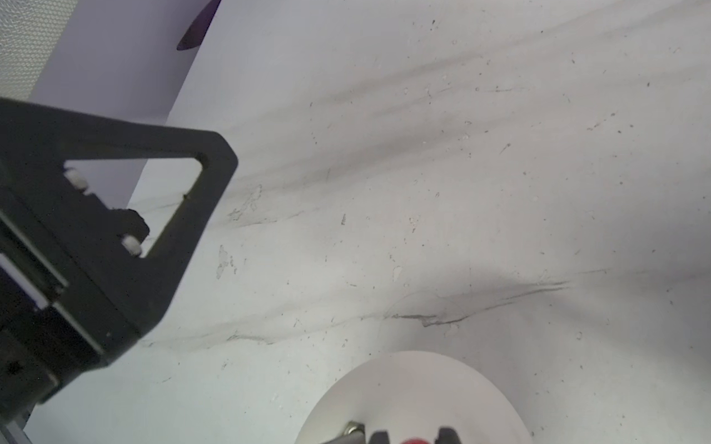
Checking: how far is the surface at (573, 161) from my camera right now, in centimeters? Around 22.9 cm
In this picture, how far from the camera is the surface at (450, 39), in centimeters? Around 30.6 cm
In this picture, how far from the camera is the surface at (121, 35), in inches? Around 18.6 in
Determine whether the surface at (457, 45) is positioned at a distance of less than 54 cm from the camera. Yes
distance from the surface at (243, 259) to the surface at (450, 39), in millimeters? Around 252 mm
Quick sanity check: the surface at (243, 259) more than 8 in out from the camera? Yes
